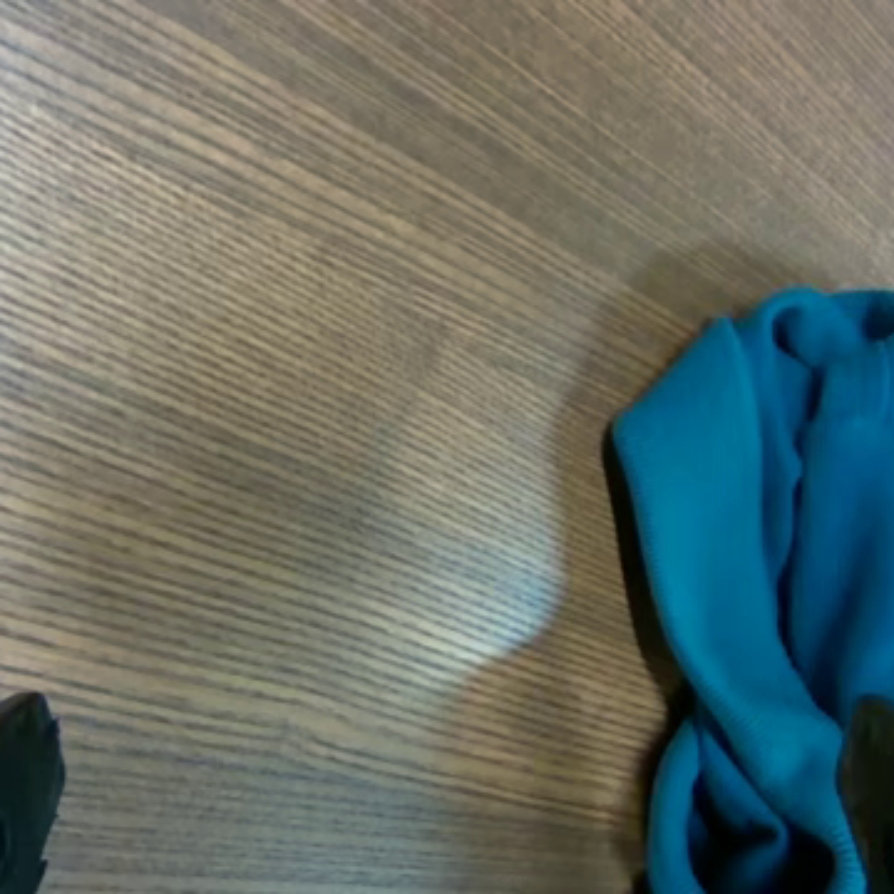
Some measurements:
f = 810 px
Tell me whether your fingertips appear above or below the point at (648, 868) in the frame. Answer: Above.
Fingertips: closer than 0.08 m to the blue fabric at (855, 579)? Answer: No.
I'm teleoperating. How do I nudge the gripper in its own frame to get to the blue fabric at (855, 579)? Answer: Right by 0.103 m, down by 0.049 m and forward by 0.100 m.
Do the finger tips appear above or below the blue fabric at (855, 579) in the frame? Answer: Below.
